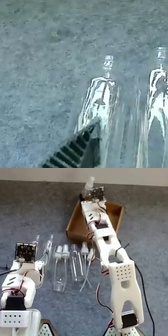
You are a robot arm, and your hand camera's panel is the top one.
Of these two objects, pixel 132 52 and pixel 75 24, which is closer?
pixel 132 52

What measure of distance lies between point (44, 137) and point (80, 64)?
0.08 m

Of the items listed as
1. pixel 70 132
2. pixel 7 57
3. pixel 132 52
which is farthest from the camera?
pixel 7 57

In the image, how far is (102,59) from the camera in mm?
264

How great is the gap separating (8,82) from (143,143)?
143 mm

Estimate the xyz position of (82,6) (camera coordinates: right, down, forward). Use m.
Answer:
(-0.002, -0.086, 0.310)

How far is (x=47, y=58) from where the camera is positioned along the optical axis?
0.28 meters

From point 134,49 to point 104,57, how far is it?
3.0 cm

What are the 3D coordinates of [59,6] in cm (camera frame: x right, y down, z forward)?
(-2.7, -8.8, 31.8)

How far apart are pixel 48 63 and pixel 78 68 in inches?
1.28

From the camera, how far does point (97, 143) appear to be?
0.407ft

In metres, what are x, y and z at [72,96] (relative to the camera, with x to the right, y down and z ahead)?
(-0.010, 0.011, 0.250)

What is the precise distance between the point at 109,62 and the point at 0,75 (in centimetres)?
10.9

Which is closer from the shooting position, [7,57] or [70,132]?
[70,132]

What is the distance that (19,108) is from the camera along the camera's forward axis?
25.6 centimetres

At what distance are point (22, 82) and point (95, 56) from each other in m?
0.07

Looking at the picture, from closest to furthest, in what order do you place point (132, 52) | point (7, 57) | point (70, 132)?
point (70, 132), point (132, 52), point (7, 57)

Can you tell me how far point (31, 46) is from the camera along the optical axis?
29.4cm

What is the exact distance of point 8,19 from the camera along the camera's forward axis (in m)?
0.32

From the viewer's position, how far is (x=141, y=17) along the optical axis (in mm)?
281

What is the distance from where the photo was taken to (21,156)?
0.23 metres

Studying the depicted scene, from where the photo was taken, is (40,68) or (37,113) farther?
(40,68)

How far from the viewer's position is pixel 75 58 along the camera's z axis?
272 mm
